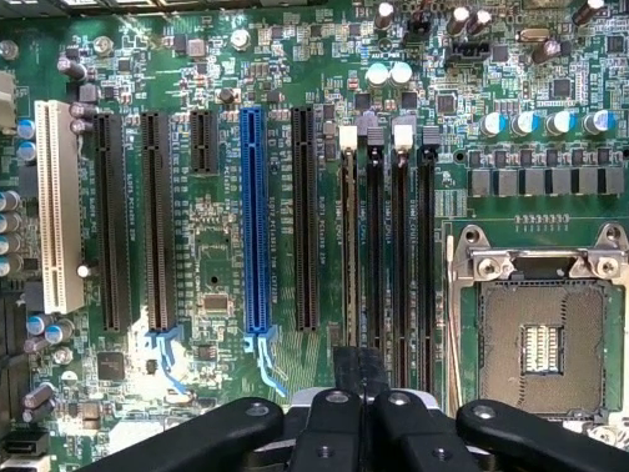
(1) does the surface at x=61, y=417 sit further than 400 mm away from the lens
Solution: No
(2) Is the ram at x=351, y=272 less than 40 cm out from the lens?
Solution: Yes
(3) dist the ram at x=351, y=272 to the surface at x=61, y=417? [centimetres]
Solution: Roughly 14.2 cm in a straight line.
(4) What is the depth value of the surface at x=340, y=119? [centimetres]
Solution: It's about 19.8 cm away.
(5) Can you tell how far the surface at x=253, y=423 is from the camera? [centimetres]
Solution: The surface at x=253, y=423 sits about 9.9 cm away.
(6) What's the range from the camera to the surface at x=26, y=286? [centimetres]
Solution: Depth: 20.7 cm.
